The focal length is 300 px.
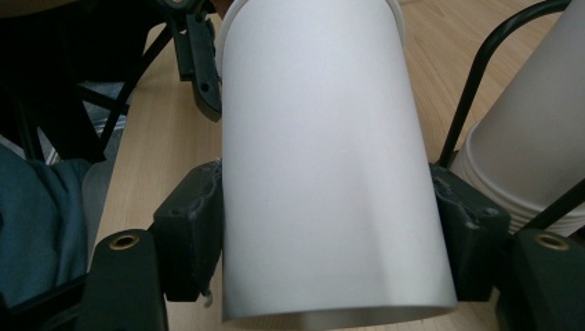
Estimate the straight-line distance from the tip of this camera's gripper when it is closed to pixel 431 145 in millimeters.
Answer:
189

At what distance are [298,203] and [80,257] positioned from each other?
0.246 meters

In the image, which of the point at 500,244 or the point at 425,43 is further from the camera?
the point at 425,43

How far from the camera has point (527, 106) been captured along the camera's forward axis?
136 millimetres

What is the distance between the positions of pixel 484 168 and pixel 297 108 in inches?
5.65

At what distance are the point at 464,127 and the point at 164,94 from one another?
0.314 metres

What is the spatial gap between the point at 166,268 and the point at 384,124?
0.196 feet

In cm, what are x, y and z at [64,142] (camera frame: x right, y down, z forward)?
(-30.7, -3.0, 40.1)

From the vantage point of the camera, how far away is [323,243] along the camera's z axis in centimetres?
6.0

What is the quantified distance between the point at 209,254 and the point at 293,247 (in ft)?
0.081

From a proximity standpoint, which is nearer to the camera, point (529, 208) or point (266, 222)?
point (266, 222)

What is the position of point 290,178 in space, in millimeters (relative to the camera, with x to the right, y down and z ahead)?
(0, 3, 65)

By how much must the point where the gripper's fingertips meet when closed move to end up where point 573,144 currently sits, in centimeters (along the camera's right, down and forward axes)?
(10.9, -1.5, 1.3)

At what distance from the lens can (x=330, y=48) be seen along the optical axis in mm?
74

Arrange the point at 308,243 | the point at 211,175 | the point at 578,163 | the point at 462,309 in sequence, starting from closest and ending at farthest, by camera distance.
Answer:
1. the point at 308,243
2. the point at 211,175
3. the point at 578,163
4. the point at 462,309

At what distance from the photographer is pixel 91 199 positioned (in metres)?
0.282

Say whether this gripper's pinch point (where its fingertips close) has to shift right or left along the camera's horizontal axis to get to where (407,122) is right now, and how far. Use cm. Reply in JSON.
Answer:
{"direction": "right", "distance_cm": 2.1}

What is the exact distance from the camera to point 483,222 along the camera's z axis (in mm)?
65

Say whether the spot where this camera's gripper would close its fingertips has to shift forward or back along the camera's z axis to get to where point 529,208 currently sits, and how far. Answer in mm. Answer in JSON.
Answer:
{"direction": "forward", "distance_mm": 40}

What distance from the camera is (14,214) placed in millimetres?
233

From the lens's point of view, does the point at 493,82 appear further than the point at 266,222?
Yes

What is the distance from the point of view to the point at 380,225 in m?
0.062

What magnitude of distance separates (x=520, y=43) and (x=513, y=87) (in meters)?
0.270

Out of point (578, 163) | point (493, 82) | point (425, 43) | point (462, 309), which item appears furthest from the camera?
point (425, 43)

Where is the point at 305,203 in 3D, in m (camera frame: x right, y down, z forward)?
(0.003, 0.008, 0.063)

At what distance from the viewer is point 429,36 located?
0.367 metres

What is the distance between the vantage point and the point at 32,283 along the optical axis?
0.205m
